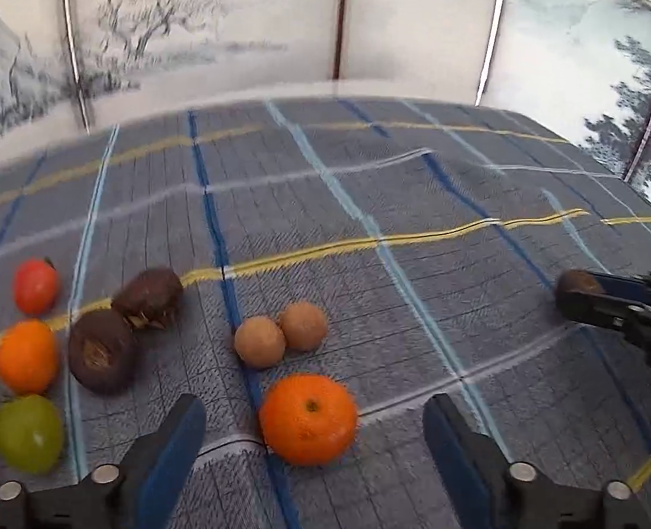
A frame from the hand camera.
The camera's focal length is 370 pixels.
What's the camera depth reading for the surface at <282, 22>? (Unit: cm) Answer in a sentence. Answer: From the viewpoint of this photo, the surface at <282, 22> is 56.9 cm away.
What distance is there between the surface at <282, 22> and the surface at <231, 292>? (Unit: cm) Answer in a sentence. Answer: In the real scene, the surface at <282, 22> and the surface at <231, 292> are separated by 59.5 cm, point to point.
How far does the surface at <71, 112> sit from the surface at <257, 350>? (Unit: cm) Answer in a sentence. Answer: The Euclidean distance from the surface at <257, 350> to the surface at <71, 112> measures 60.6 cm.
the surface at <257, 350> or the surface at <231, 292> nearer to camera
Answer in a sentence. Answer: In the comparison between the surface at <257, 350> and the surface at <231, 292>, the closer to the camera is the surface at <257, 350>.
What depth would a depth sensor at the camera report for the surface at <83, 308>? (Unit: cm) Answer in a sentence. Answer: The z-distance from the camera to the surface at <83, 308> is 18.8 cm.
the surface at <497, 105> further than 70 cm from cam
(yes/no) Answer: Yes.
The surface at <71, 112> — depth? (Unit: cm) Answer in a sentence. Answer: In this image, the depth of the surface at <71, 112> is roughly 48.2 cm.
